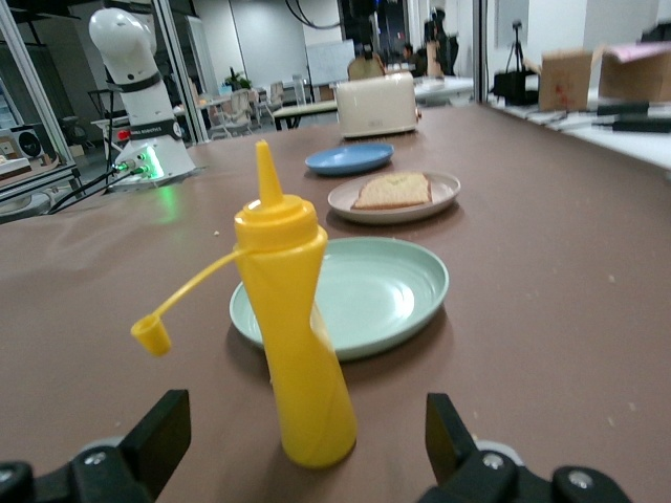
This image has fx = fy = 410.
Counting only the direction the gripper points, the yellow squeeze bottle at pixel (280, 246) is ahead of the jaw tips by 2 centimeters.
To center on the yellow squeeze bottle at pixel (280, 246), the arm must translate left.
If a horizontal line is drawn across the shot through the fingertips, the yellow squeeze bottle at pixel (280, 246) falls above it.
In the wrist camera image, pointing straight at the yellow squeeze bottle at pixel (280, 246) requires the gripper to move up.
